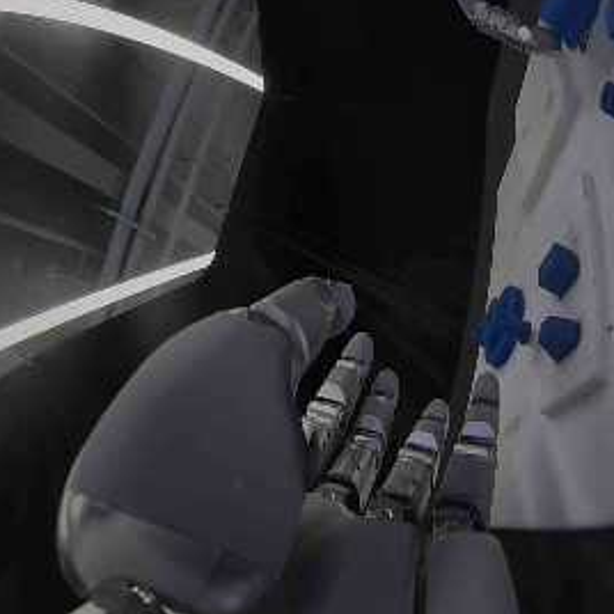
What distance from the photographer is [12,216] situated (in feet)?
4.682

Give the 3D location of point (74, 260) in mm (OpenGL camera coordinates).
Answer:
(-1731, 291, -1888)

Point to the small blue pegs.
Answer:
(557, 335)

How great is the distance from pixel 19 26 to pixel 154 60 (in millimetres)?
1019

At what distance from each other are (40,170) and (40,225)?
0.321 meters

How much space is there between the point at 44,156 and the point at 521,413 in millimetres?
2436

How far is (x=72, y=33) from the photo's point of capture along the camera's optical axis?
1.369 meters

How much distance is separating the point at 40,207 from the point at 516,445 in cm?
248.7

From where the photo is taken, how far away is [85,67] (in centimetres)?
153.3

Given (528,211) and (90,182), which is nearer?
(528,211)

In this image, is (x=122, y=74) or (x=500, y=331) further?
(x=122, y=74)

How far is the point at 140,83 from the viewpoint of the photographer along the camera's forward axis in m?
1.866

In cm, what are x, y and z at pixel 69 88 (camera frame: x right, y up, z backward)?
(-155.8, 122.3, -149.6)

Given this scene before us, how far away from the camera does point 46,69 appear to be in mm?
1327

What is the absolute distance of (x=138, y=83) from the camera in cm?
185.5

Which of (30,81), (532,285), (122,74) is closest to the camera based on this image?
(532,285)

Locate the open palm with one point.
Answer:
(303, 537)

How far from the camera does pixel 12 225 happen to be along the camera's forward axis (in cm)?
143.7

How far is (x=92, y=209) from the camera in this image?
1893mm
